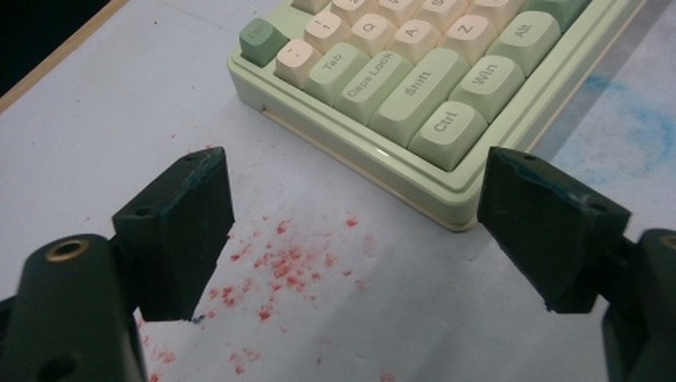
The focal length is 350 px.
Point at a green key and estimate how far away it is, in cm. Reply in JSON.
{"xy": [263, 40], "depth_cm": 16.0}
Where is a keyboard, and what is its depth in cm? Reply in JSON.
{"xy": [412, 83], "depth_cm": 12.8}
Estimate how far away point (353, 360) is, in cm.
11.8
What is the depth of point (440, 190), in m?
0.116
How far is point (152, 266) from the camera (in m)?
0.072
